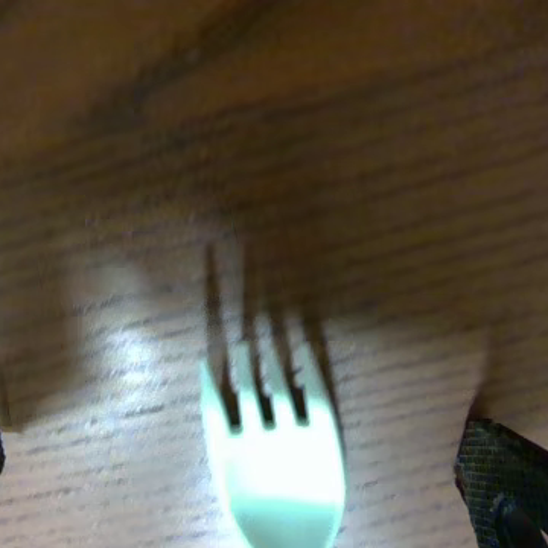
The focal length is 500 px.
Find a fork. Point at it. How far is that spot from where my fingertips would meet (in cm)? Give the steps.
Where the fingertips would meet: pixel (225, 453), depth: about 9.5 cm
Fork: pixel (277, 458), depth: about 10.1 cm
Ahead = object depth - fingertip depth = 10.1 - 9.5 = 0.6 cm
Right of the fingertips: about 1.1 cm
Down from the fingertips: about 0.3 cm
Distance = sqrt(ahead^2 + right^2 + down^2) = sqrt(0.6^2 + 1.1^2 + 0.3^2) = 1.3 cm
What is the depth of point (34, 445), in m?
0.104
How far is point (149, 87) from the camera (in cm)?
7.6
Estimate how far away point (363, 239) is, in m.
0.082
